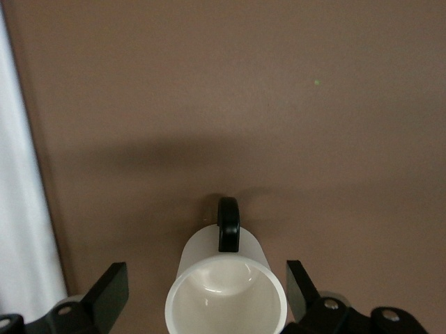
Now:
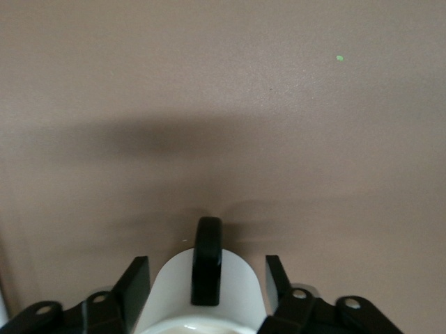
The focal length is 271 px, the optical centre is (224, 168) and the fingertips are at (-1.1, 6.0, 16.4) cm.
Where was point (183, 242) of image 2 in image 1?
[205, 220]
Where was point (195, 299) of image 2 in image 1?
[221, 247]
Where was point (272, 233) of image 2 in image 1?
[280, 212]
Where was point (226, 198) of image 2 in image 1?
[238, 185]
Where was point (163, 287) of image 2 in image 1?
[192, 252]
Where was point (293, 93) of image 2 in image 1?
[284, 107]
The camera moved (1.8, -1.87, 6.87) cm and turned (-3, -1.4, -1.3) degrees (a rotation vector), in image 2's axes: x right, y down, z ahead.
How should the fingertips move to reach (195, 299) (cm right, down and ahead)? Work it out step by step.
In image 1: (221, 247)
Lens distortion: small
With the camera's turn undone = (221, 247) rotated by (3, 1.4, 1.3) degrees = (226, 232)
Parallax in y = 232 - 299 = -67 px
Pixels from centre = 232 - 168 = 64 px
Depth = (focal length * move down - pixels from centre * move ahead) / parallax = (271 * (-1.87) - 64 * 6.87) / (-67) = (-506.77 - 439.68) / (-67) = -946.45 / (-67) = 14.1 cm
Right of the camera = (x - centre x) * depth / focal length = (195 - 224) * 14.1 / 271 = -1.5 cm
Down from the camera = (y - centre y) * depth / focal length = (299 - 168) * 14.1 / 271 = 6.8 cm
From the fingertips = (right, down, depth) - fingertips = (-1.5, 6.8, 14.1) - (-1.1, 6.0, 16.4) = (-0.4, 0.8, -2.3) cm
Would closing now pinch that exact spot? yes
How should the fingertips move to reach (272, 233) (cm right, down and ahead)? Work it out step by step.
In image 1: (280, 212)
Lens distortion: small
With the camera's turn undone = (280, 212) rotated by (3, 1.4, 1.3) degrees = (286, 199)
Parallax in y = 199 - 233 = -34 px
Pixels from centre = 199 - 168 = 31 px
Depth = (focal length * move down - pixels from centre * move ahead) / parallax = (271 * (-1.87) - 31 * 6.87) / (-34) = (-506.77 - 212.97) / (-34) = -719.74 / (-34) = 21.2 cm
Right of the camera = (x - centre x) * depth / focal length = (272 - 224) * 21.2 / 271 = 3.8 cm
Down from the camera = (y - centre y) * depth / focal length = (233 - 168) * 21.2 / 271 = 5.1 cm
From the fingertips = (right, down, depth) - fingertips = (3.8, 5.1, 21.2) - (-1.1, 6.0, 16.4) = (4.9, -0.9, 4.8) cm
Would closing now pinch that exact spot? no
